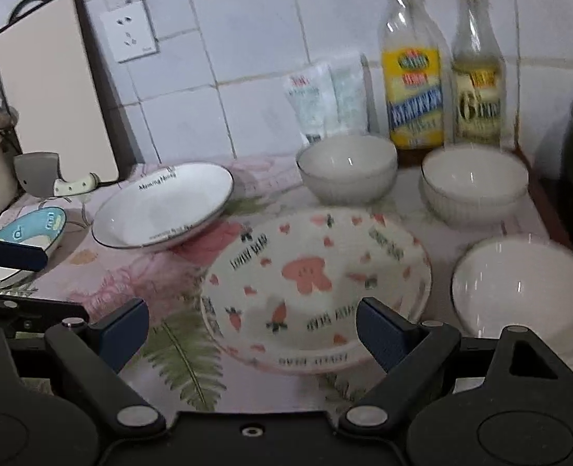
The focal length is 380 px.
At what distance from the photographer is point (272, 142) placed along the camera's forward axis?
0.61 metres

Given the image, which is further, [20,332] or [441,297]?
[441,297]

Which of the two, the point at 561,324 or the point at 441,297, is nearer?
the point at 561,324

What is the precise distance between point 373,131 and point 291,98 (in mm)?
130

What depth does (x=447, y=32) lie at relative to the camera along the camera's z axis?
44.0 centimetres

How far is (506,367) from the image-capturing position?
0.230ft

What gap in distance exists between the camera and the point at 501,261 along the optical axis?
279mm

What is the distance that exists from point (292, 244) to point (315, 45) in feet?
0.96

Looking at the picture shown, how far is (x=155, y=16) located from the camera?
0.51 m

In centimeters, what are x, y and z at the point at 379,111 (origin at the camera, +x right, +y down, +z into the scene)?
(13.6, -17.2, 53.2)

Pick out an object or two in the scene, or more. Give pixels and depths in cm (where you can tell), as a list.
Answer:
- blue egg plate (21, 234)
- cutting board (55, 95): 59.3 cm
- bunny-and-carrot plate (315, 286): 36.0 cm

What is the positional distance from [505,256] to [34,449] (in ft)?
1.04

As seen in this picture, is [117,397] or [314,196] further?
[314,196]

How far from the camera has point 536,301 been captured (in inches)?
10.56

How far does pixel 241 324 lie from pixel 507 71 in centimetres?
48.0

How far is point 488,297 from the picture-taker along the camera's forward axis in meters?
0.28

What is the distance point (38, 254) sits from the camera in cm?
25.1

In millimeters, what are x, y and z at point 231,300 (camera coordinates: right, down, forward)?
(-50, 63, 354)
